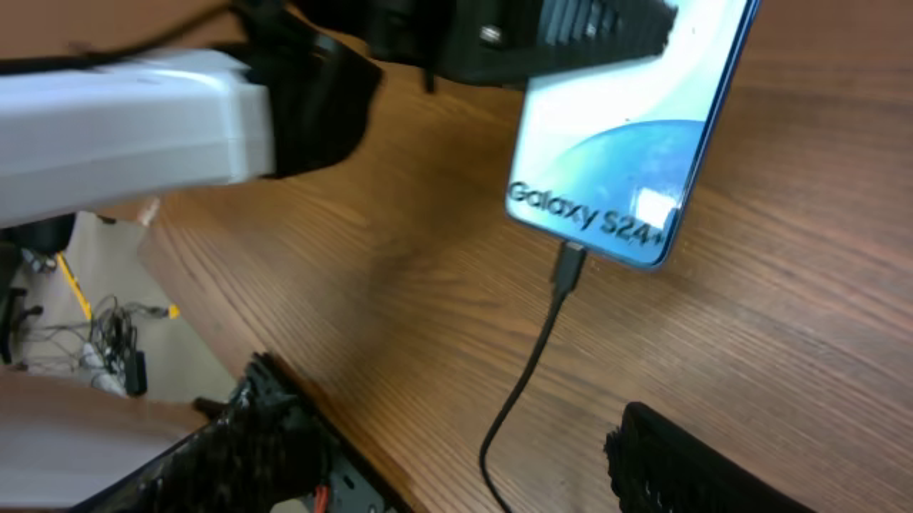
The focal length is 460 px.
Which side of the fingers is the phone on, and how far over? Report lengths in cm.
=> right by 6.2
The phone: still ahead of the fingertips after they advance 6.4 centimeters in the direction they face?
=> Yes
